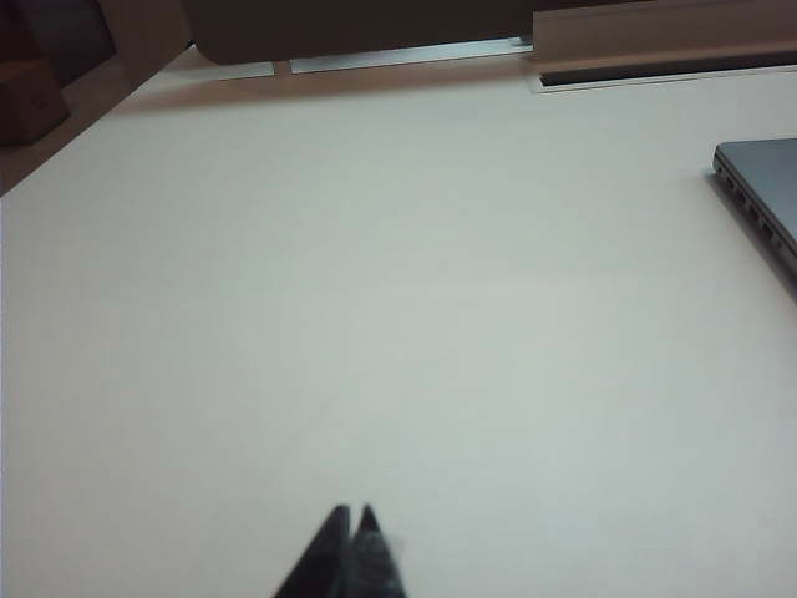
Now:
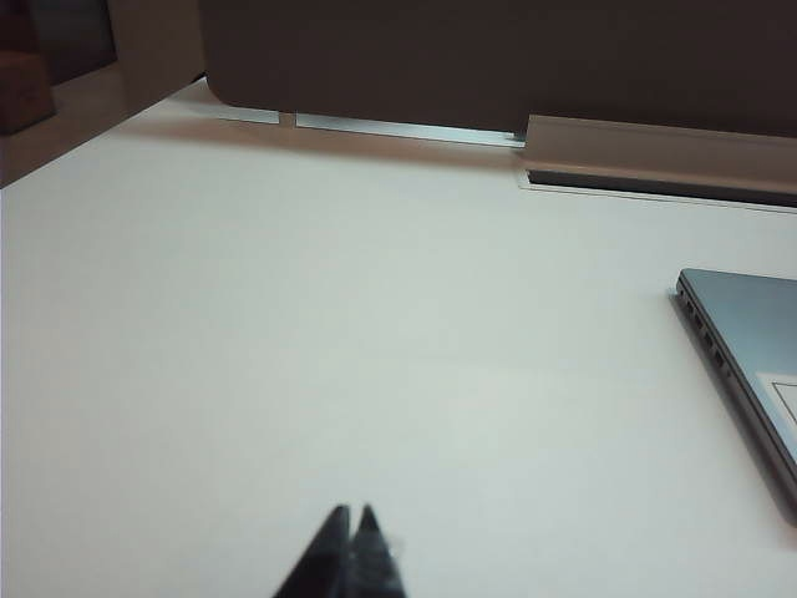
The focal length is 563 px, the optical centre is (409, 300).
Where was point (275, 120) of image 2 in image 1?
[270, 71]
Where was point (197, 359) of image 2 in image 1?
[220, 317]
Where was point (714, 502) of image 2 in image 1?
[774, 380]
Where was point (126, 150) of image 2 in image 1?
[127, 128]
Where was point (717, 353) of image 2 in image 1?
[765, 225]
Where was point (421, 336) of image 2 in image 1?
[443, 261]
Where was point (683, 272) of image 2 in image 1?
[718, 147]
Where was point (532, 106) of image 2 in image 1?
[534, 3]
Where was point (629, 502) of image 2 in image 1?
[681, 392]
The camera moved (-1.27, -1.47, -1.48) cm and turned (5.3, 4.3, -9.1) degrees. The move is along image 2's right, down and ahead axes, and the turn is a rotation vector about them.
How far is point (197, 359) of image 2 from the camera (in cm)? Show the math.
Same point in image 1: (220, 317)
Lens distortion: small
With the camera's turn undone = (220, 317) rotated by (-5.3, -4.3, 9.1) degrees = (166, 336)
Shift in x = 166 - 197 = -31 px
Pixels from centre = 166 - 409 = -243 px
Depth = (focal length · move right - pixels from centre · move ahead) / shift = (563 · (-1.27) - (-243) · (-1.48)) / (-31) = (-715.01 - 359.64) / (-31) = -1074.65 / (-31) = 34.7 cm
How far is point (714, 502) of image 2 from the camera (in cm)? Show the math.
Same point in image 1: (774, 380)
Lens distortion: small
With the camera's turn undone = (774, 380) rotated by (-5.3, -4.3, 9.1) degrees = (703, 482)
Shift in y = 482 - 502 = -20 px
Pixels from centre = 482 - 300 = 182 px
Depth = (focal length · move down - pixels from centre · move ahead) / shift = (563 · (-1.47) - 182 · (-1.48)) / (-20) = (-827.61 - (-269.36)) / (-20) = -558.25 / (-20) = 27.9 cm
